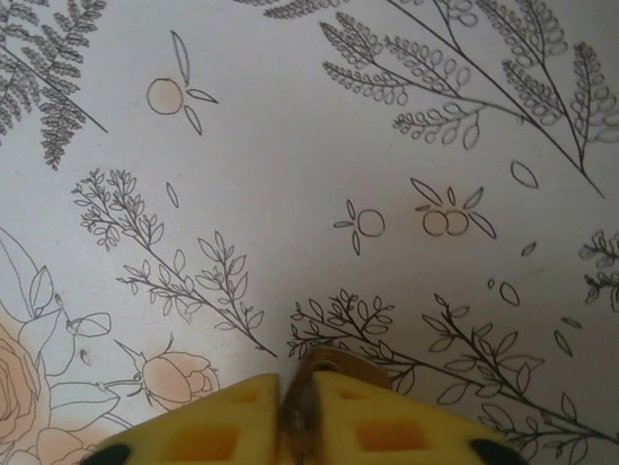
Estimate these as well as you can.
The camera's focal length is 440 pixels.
depth of the brass key at 324,362
=> roughly 3.8 in
How far back from the lens is the surface at 157,368?
=> roughly 4.0 in
How far does the surface at 298,220 lie from the point of view of this shot?
=> roughly 3.7 in
In this picture, how far from the camera is the surface at 318,85?
=> roughly 3.5 in
Find the distance between the surface at 141,73 and the brass key at 324,362.
=> roughly 2.9 in
